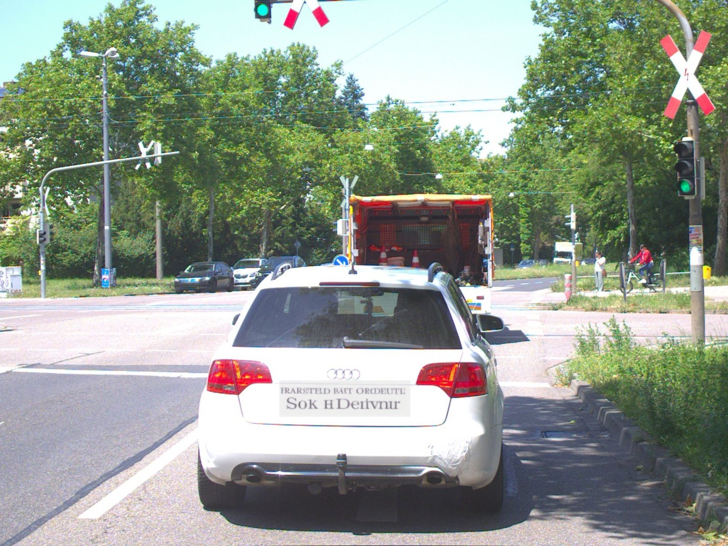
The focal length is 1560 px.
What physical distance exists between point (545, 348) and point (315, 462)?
16.1 metres

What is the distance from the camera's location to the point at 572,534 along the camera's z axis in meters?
8.44

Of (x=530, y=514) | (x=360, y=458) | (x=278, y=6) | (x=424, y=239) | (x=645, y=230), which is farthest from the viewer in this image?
(x=645, y=230)

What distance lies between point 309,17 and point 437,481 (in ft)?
59.5

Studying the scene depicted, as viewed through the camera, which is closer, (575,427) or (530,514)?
(530,514)

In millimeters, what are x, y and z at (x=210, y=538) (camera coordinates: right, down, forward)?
(-809, 1392, 8232)

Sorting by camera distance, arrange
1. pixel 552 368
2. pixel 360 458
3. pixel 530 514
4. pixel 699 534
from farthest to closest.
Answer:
pixel 552 368 > pixel 530 514 > pixel 699 534 > pixel 360 458

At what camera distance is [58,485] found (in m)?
10.0

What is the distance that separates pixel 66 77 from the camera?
241 feet

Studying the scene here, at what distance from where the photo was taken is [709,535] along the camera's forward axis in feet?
27.8

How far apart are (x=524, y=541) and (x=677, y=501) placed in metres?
1.80

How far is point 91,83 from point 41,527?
219ft

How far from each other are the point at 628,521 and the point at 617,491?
3.89ft

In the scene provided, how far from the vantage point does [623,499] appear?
9.74m

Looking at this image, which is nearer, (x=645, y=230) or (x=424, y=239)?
(x=424, y=239)

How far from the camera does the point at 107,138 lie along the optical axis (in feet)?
258

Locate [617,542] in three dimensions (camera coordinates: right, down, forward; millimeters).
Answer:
(1343, 1418, 8268)

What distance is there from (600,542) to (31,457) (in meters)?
4.95

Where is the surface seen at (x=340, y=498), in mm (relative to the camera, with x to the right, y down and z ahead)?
(-122, 1167, 8132)

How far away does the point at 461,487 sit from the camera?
7993 mm

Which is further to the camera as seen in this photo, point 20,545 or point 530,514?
point 530,514

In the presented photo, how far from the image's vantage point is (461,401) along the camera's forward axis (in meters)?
8.03

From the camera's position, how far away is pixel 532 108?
69558mm
